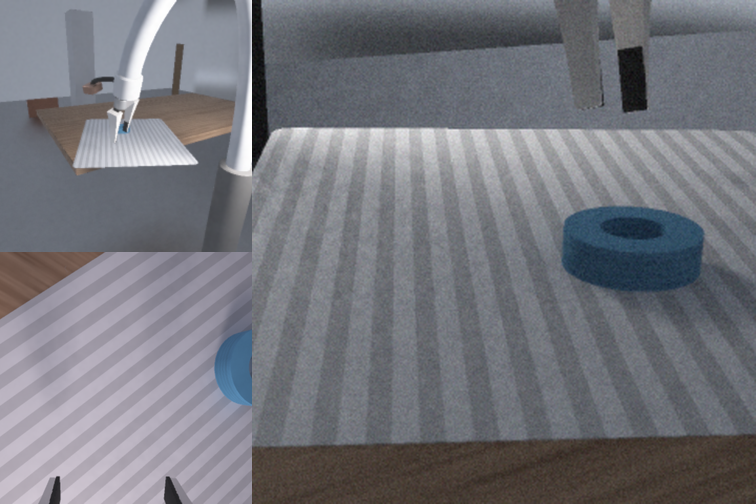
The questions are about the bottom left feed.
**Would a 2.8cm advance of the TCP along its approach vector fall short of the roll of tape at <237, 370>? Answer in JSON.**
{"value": true}

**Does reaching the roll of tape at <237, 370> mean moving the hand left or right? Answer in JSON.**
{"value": "right"}

